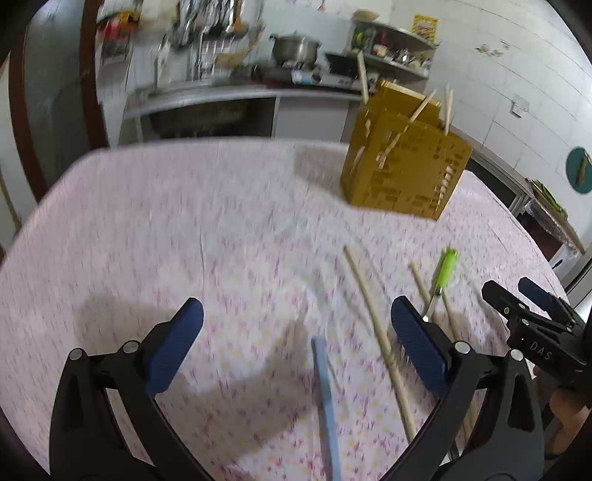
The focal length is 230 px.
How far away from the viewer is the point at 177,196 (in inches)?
9.99

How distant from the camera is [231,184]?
282 millimetres

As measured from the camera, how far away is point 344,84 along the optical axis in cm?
104.7

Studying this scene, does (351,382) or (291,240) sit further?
(291,240)

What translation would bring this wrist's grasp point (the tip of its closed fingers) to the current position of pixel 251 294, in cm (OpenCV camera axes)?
(-3.6, 1.3, 5.0)

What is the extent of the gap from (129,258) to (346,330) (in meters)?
0.209

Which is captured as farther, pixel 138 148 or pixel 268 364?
pixel 138 148

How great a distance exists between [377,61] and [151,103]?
1.747m

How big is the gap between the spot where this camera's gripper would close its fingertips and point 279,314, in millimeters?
51

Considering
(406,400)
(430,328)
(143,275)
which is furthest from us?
(143,275)

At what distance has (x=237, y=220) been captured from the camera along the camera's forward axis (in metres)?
0.238

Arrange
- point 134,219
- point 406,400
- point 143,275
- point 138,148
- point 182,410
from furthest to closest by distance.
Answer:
point 138,148
point 134,219
point 143,275
point 406,400
point 182,410

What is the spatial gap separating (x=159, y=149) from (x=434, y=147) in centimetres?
43.6

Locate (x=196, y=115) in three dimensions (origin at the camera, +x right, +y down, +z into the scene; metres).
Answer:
(-0.393, -0.477, 0.758)

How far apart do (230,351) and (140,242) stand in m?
0.145

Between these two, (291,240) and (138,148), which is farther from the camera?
(138,148)

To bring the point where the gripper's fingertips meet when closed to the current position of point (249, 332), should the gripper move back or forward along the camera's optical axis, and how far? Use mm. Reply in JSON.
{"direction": "forward", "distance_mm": 27}

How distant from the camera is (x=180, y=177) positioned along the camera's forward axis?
283mm

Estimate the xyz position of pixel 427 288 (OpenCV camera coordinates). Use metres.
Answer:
(0.139, 0.056, 0.208)

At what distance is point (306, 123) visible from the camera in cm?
108.8

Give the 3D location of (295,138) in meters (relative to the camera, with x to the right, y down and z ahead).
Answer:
(-0.001, -0.505, 1.118)

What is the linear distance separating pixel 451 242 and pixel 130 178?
0.480 meters

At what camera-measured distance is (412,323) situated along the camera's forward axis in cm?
8.6

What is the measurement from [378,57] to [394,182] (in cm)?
174.0

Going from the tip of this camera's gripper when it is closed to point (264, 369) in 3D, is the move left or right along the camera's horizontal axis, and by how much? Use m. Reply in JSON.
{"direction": "left", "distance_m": 0.021}

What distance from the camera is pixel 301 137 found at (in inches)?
45.00

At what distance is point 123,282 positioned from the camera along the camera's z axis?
0.527 feet
